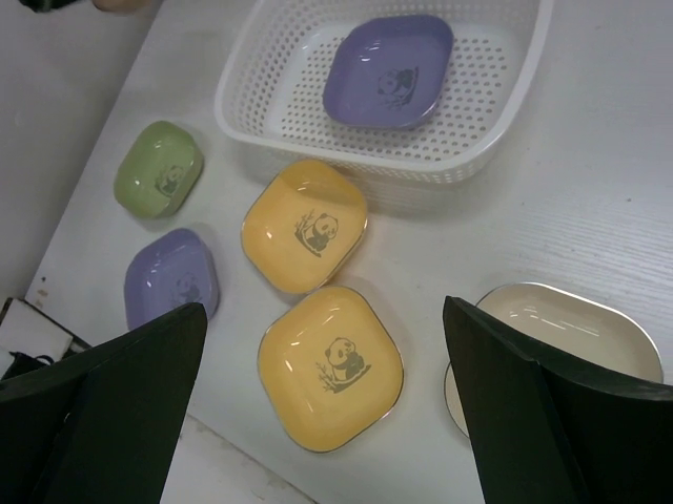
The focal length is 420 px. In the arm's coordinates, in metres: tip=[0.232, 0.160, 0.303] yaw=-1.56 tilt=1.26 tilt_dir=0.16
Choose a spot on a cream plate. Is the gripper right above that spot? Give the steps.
Cream plate: at (587, 330)
Going straight down, the gripper lands at: (461, 368)
Gap right in the picture ≈ 0.109 m
Gap up in the picture ≈ 0.027 m
Picture right, in the arm's axes = (cos(yaw), sin(yaw)) = (cos(-1.56), sin(-1.56)) = (0.011, -1.000)
Picture up, in the arm's axes = (-sin(yaw), cos(yaw)) = (1.000, 0.011)
Move = gap right × picture right + gap up × picture up = 0.109 × (0.011, -1.000) + 0.027 × (1.000, 0.011) = (0.028, -0.109) m
Goal = tip + move = (0.232, 0.160) + (0.028, -0.109) = (0.260, 0.051) m
Distance to move = √(0.028² + (-0.109)²) = 0.113 m
Lined up (within 0.02 m)? 0.113 ≥ 0.02, so no
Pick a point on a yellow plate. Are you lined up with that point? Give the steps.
Yellow plate: at (328, 361)
Going straight down, the gripper lands at: (461, 368)
Gap right in the picture ≈ -0.135 m
Gap up in the picture ≈ 0.013 m
Picture right, in the arm's axes = (cos(yaw), sin(yaw)) = (cos(-1.56), sin(-1.56)) = (0.011, -1.000)
Picture up, in the arm's axes = (-sin(yaw), cos(yaw)) = (1.000, 0.011)
Move = gap right × picture right + gap up × picture up = -0.135 × (0.011, -1.000) + 0.013 × (1.000, 0.011) = (0.012, 0.135) m
Goal = tip + move = (0.232, 0.160) + (0.012, 0.135) = (0.244, 0.295) m
Distance to move = √(0.012² + 0.135²) = 0.136 m
Lined up (within 0.02 m)? 0.136 ≥ 0.02, so no
